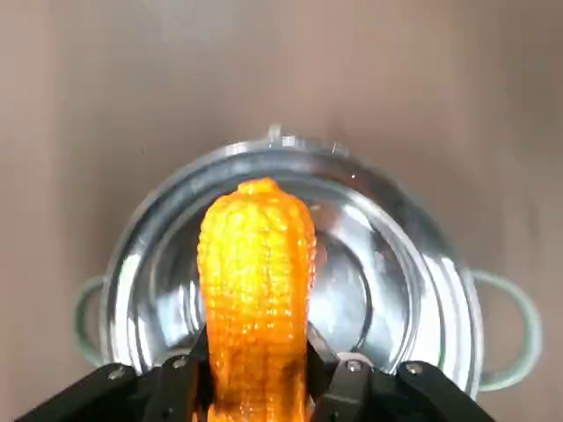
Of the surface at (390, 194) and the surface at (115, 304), the surface at (115, 304) is higher.
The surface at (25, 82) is 0 millimeters above the table.
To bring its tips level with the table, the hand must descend 196 millimeters.
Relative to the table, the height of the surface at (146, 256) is 181 millimeters.
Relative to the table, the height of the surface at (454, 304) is 144 millimeters.
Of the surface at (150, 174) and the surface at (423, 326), the surface at (423, 326) is higher.
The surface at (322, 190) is 146 millimeters above the table.
